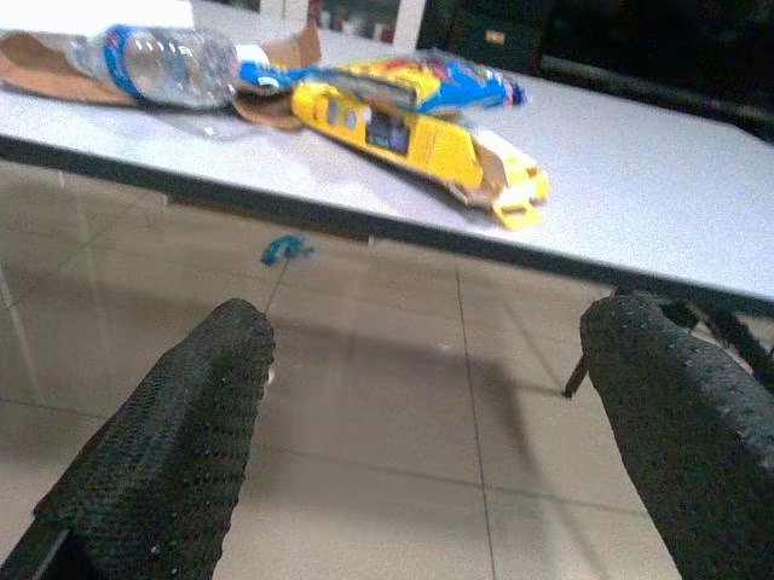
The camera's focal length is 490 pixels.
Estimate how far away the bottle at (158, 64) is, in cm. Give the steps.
True size ≈ 12.7 cm
Opposite edges: (65, 53), (237, 74)
Apparent size = √((237 − 65)² + (74 − 53)²) = 173 px
Distance from the camera = focal length × true size / apparent size = 490 × 12.7 / 173 = 36.0 cm
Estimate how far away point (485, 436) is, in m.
1.052
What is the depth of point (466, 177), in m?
0.295
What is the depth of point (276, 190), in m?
0.295
